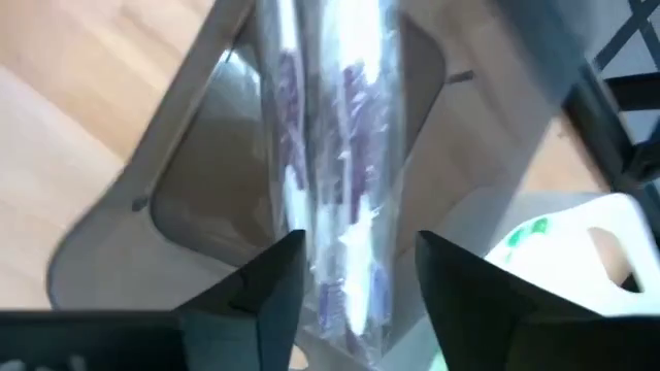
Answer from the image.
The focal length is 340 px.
<question>With 30 mm more along my pointing direction, would I still be short of the grey tray seen at [196, 196]? True or false?</question>
<answer>True.</answer>
<question>Would you say the grey tray seen at [196, 196] is left or right of the gripper?</question>
<answer>The grey tray seen at [196, 196]? left.</answer>
